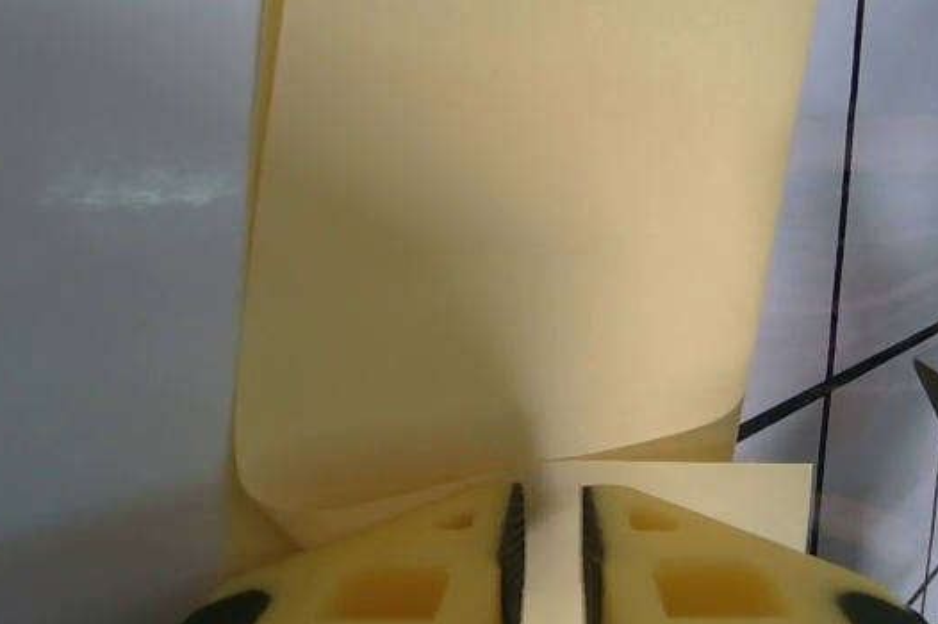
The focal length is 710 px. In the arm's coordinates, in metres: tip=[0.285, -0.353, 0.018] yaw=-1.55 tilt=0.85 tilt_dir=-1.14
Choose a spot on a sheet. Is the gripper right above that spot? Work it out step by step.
Sheet: at (528, 150)
Spot straight below the gripper: (520, 499)
Offset right in the picture: about 0.002 m
Offset up in the picture: about 0.048 m
Picture right, in the arm's axes = (cos(yaw), sin(yaw)) = (cos(-1.55), sin(-1.55)) = (0.021, -1.000)
Picture up, in the arm's axes = (-sin(yaw), cos(yaw)) = (1.000, 0.021)
Move = offset right * picture right + offset up * picture up = 0.002 * (0.021, -1.000) + 0.048 * (1.000, 0.021) = (0.048, -0.001) m
Target = tip + move = (0.285, -0.353) + (0.048, -0.001) = (0.333, -0.354) m
Distance to move = sqrt(0.048^2 + (-0.001)^2) = 0.048 m
Lined up (within 0.02 m)? 0.048 >= 0.02, so no
